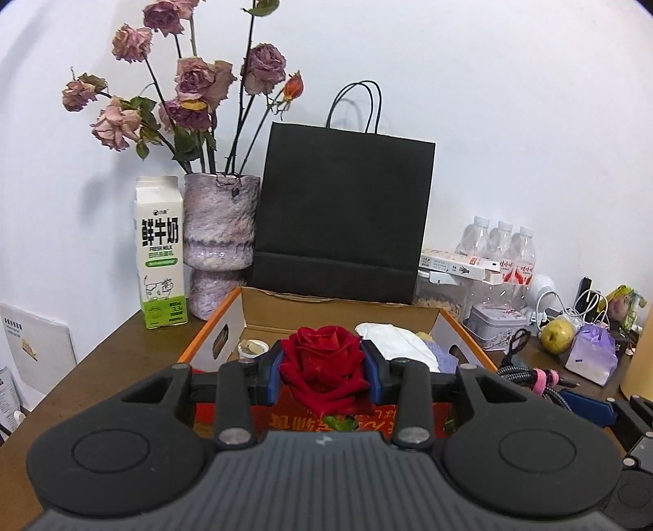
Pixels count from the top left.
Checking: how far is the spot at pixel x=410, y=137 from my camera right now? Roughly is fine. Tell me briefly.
From the lens, the spot at pixel x=410, y=137 is about 52 cm away.
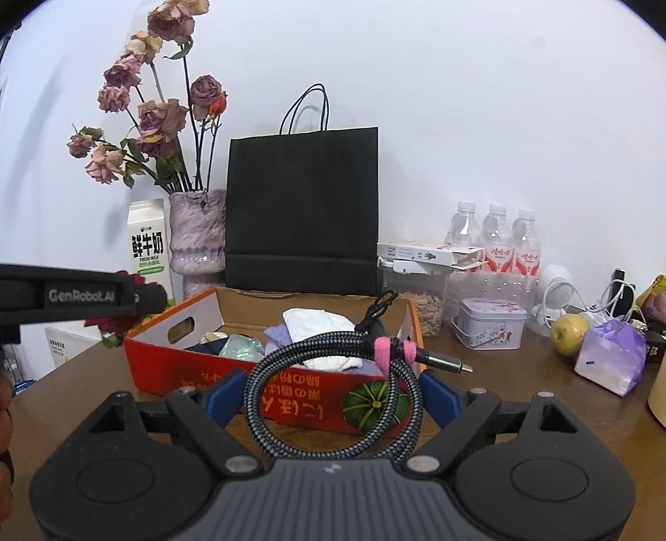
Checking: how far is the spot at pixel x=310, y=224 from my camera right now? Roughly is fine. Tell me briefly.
From the lens, the spot at pixel x=310, y=224 is about 46 cm away.
